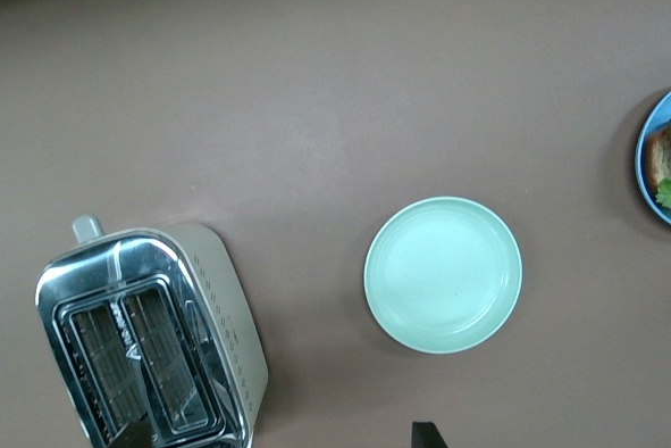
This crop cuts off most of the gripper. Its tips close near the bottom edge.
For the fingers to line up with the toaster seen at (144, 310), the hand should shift 147 mm left.
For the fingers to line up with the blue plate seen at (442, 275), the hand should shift 179 mm right.
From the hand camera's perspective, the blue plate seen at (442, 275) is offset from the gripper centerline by 12 mm up.
